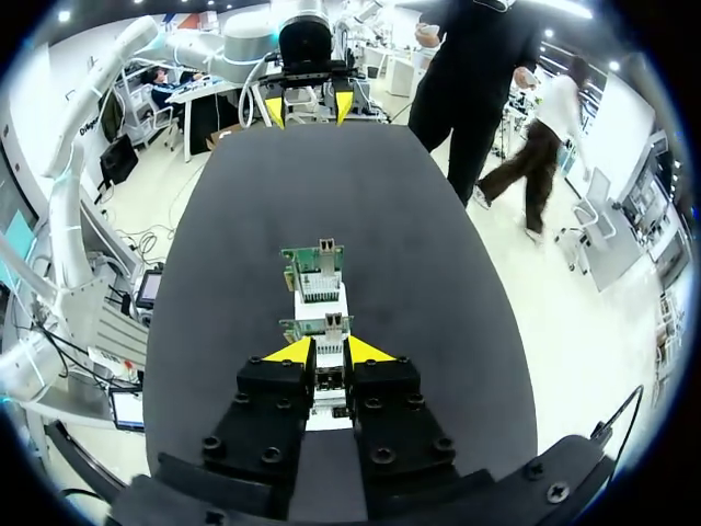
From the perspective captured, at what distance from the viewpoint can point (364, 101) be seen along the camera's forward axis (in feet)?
6.99

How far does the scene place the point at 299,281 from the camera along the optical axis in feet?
0.92

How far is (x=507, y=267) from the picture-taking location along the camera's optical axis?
1.32 meters

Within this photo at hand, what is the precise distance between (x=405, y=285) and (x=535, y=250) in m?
1.85

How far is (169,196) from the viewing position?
1.65 meters

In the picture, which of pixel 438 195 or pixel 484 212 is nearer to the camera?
pixel 438 195

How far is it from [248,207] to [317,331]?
1.183ft

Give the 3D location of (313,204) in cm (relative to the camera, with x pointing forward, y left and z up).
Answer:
(47.8, 5.1, 10.9)

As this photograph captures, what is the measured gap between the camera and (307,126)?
69.1 cm

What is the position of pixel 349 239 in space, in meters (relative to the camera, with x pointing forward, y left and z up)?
(0.427, -0.022, 0.031)

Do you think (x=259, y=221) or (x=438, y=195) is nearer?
(x=259, y=221)

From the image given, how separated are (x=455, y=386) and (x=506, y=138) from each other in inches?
134.96

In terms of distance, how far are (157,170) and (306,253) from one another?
111.57 inches

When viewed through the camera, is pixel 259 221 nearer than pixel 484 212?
Yes

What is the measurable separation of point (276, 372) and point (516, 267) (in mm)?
1807

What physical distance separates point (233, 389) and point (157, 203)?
2.14m

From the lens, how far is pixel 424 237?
1.415ft

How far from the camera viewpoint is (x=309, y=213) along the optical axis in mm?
464

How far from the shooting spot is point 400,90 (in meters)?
3.06

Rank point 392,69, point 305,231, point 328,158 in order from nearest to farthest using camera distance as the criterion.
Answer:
point 305,231, point 328,158, point 392,69

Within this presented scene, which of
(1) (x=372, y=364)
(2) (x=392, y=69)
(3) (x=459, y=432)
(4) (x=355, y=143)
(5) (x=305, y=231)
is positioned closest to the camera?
(1) (x=372, y=364)

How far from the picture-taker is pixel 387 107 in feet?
8.96

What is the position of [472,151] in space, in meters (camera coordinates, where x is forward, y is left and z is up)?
(0.889, -0.642, 0.499)
